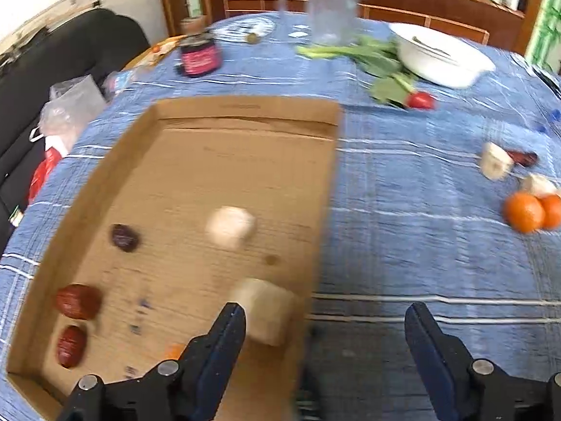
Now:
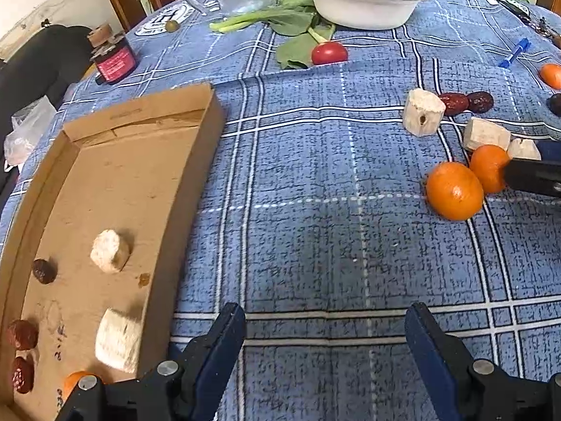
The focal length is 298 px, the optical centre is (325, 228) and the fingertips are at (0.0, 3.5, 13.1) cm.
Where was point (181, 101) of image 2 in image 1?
[304, 110]
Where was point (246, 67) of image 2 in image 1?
[348, 95]
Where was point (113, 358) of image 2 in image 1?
[264, 329]
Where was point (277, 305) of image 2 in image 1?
[406, 290]
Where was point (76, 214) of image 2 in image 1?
[167, 189]
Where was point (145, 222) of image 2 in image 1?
[266, 209]
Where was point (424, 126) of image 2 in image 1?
[496, 173]
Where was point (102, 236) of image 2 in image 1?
[230, 212]
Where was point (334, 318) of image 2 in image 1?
[449, 302]
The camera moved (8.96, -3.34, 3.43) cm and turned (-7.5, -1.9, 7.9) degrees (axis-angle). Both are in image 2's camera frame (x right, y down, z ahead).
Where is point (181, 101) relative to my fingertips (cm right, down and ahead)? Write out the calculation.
Same point in image 1: (304, 110)
Lens distortion: too large to triangulate
Estimated depth: about 20.2 cm
Right of the camera: about -11.5 cm
Down from the camera: about -10.2 cm
From the fingertips = (right, down, depth) - fingertips = (-11.5, -10.2, 20.2) - (0.0, 3.5, 13.1) = (-11.5, -13.7, 7.1) cm
Would closing now pinch that exact spot? no
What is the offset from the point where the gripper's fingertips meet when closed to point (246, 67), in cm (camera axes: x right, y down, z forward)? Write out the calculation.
Same point in image 1: (348, 95)
Lens distortion: too large to triangulate
Estimated depth: about 25.3 cm
Right of the camera: about -7.8 cm
Down from the camera: about -15.8 cm
From the fingertips = (right, down, depth) - fingertips = (-7.8, -15.8, 25.3) - (0.0, 3.5, 13.1) = (-7.8, -19.3, 12.2) cm
Would closing now pinch that exact spot? no
